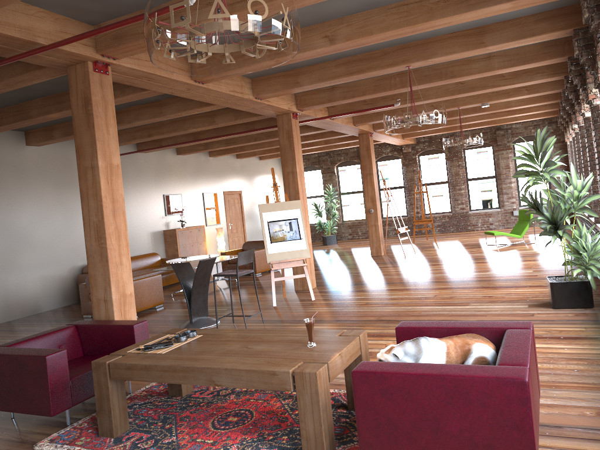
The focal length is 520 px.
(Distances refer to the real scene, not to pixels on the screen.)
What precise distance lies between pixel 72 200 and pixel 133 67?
6.07 metres

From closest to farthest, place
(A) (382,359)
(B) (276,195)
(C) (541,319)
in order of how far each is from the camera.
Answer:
(A) (382,359), (C) (541,319), (B) (276,195)

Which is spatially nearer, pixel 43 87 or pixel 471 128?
pixel 43 87

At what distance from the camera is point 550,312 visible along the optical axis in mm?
5817

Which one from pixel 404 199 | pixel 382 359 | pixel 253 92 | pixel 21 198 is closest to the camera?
pixel 382 359

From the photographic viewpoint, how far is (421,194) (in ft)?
50.8

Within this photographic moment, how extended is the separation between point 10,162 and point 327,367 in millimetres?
8484

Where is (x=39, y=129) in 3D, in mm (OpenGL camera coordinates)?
(-4778, 1317, -9521)

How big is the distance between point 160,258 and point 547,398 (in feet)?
32.9

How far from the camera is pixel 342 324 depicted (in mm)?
6274

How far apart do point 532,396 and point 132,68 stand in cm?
468

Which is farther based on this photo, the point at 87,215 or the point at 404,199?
the point at 404,199

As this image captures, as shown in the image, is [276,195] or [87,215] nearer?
[87,215]

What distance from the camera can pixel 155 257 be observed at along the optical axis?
1208cm

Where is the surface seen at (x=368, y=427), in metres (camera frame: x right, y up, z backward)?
(0.36, -1.18, -2.70)

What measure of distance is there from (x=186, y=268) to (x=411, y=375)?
5.09 metres

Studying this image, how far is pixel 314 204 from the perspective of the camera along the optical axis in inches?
707

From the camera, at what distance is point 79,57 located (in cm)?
487

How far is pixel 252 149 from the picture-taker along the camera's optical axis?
1437cm

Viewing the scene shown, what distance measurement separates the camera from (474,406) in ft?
8.09

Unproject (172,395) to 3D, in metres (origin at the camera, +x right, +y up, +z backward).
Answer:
(-1.06, -1.62, -4.32)

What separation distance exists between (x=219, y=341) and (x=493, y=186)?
14.4 meters

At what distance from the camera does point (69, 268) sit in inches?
406
